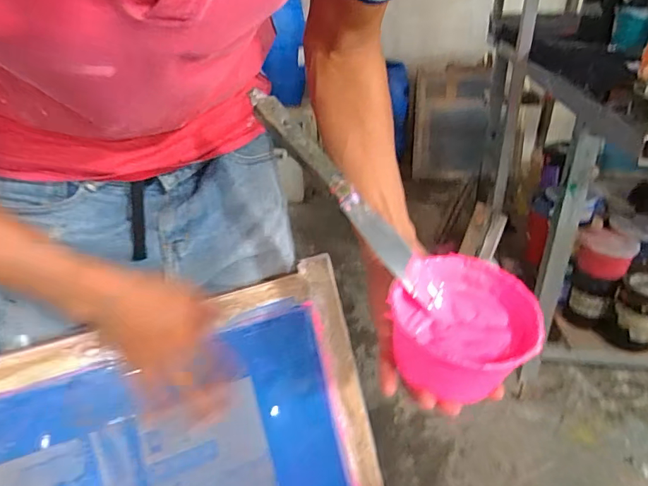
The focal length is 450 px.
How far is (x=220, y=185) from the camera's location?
0.497 metres

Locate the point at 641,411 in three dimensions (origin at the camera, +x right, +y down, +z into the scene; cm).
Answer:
(75.0, 39.8, 105.4)

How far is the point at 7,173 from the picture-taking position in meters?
0.442

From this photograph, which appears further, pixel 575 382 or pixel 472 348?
pixel 575 382

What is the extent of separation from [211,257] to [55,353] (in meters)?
0.183

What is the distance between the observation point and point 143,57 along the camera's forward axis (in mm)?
257

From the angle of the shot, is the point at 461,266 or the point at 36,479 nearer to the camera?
the point at 461,266

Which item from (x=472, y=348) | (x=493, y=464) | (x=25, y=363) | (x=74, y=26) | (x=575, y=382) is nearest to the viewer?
(x=74, y=26)

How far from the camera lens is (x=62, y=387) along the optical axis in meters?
0.454

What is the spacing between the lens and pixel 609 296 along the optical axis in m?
1.041

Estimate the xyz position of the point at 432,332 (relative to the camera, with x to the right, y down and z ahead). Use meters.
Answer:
(0.089, 0.074, 0.365)

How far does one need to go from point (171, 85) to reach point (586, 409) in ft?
3.918

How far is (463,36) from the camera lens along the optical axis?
1.922 m

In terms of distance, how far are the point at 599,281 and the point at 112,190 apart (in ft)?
3.561

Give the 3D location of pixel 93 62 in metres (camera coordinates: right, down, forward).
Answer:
(-0.131, -0.102, 0.253)

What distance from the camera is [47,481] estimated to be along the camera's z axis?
0.446m

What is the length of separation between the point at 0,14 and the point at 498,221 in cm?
121.4

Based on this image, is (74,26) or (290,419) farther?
(290,419)

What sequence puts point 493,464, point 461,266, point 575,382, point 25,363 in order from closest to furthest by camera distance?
point 461,266, point 25,363, point 493,464, point 575,382

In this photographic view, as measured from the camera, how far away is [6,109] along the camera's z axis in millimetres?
379

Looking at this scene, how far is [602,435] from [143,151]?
1.141 m

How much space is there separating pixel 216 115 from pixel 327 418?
0.380 metres

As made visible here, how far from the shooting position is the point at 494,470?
0.994 meters
